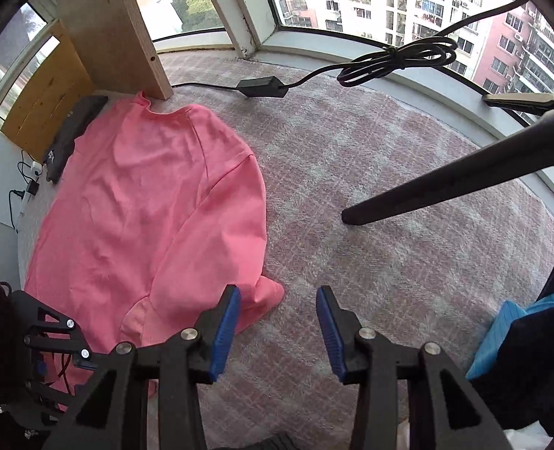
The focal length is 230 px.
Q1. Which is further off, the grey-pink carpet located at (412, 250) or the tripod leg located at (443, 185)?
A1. The grey-pink carpet

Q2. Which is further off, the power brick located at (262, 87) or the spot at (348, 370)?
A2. The power brick located at (262, 87)

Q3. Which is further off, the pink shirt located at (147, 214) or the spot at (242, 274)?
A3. The pink shirt located at (147, 214)

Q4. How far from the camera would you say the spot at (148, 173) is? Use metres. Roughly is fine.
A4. Approximately 0.21 m

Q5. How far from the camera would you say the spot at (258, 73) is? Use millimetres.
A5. Approximately 235 mm

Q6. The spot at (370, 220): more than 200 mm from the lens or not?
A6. No

